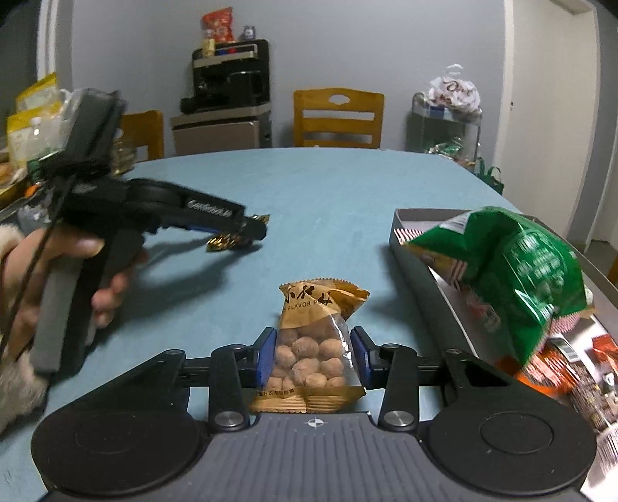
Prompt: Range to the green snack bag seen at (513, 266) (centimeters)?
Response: Estimated at 12.9 centimeters.

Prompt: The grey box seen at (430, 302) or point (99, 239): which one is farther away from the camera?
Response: The grey box seen at (430, 302) is deeper.

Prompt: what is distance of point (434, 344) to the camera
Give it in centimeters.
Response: Estimated at 17.3 centimeters.

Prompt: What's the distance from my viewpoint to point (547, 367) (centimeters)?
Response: 12.4 centimeters, roughly.

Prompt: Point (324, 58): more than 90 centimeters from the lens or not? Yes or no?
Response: yes

